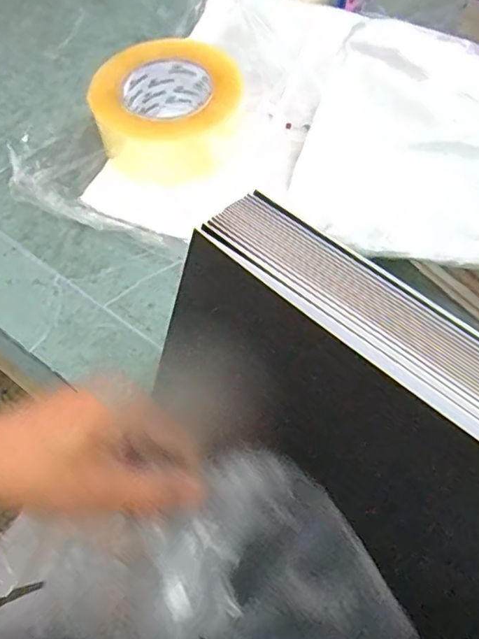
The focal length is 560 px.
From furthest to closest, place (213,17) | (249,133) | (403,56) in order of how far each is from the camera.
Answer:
(213,17) → (249,133) → (403,56)

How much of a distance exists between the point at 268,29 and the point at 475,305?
0.385 meters

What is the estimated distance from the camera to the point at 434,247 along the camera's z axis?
0.392m

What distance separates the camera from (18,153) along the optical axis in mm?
524

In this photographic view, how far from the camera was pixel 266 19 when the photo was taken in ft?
2.035

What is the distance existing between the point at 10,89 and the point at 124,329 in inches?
12.46

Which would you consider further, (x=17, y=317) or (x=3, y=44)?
(x=3, y=44)

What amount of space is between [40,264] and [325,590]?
13.97 inches

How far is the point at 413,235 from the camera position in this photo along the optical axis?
1.327ft

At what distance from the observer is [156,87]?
1.771 ft

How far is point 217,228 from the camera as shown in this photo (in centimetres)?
26.3

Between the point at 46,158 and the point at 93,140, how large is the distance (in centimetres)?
4.8

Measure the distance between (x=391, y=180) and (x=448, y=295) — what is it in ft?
0.326

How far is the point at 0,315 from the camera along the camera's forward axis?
46.3 centimetres

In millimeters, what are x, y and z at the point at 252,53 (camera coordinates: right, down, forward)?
(15, -276, 603)

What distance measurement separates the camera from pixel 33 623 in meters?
0.317

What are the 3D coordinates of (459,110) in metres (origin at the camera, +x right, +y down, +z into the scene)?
(0.150, -0.141, 0.383)

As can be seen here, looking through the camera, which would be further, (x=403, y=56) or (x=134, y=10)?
(x=134, y=10)

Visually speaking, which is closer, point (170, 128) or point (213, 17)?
point (170, 128)

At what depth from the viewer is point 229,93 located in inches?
19.48

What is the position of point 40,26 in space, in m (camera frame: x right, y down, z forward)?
(-0.223, -0.327, 0.661)

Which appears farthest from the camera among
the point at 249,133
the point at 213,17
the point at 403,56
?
the point at 213,17

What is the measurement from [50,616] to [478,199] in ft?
1.205
